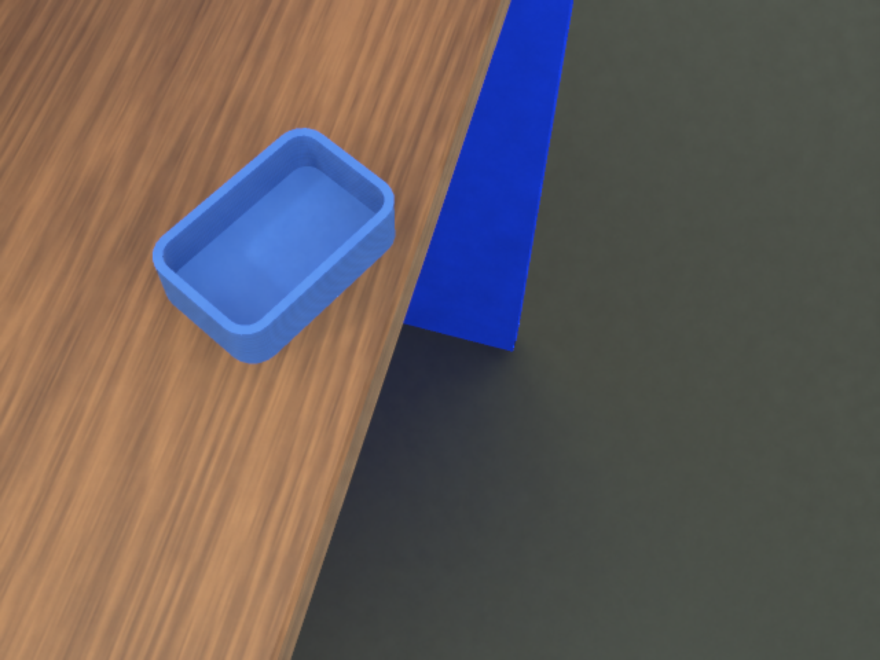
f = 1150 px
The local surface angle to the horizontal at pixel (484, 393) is 0°.
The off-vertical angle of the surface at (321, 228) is 90°.
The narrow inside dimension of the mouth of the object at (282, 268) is 4.7 cm.
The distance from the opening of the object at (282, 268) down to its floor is 2.0 cm.
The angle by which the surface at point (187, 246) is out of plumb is 0°.
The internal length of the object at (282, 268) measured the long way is 7.5 cm.
